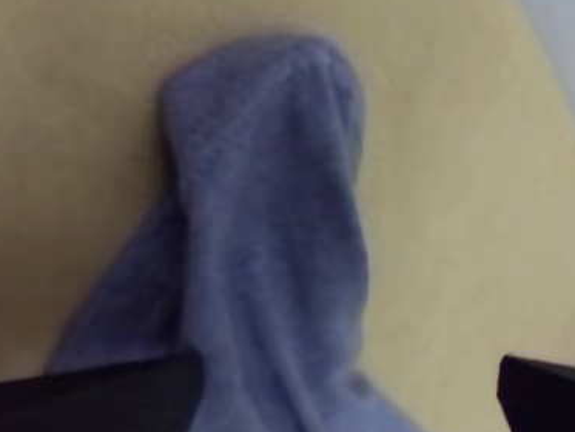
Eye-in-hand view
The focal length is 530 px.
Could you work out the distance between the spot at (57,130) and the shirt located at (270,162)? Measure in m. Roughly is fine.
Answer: The distance is about 0.05 meters.
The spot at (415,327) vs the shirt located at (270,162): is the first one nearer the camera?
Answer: No.
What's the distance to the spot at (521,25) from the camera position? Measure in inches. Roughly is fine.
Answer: 9 inches.
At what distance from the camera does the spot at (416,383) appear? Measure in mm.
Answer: About 236 millimeters.
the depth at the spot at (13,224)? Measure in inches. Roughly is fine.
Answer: It's roughly 4 inches from the lens.
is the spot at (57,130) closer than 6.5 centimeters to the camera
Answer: No.
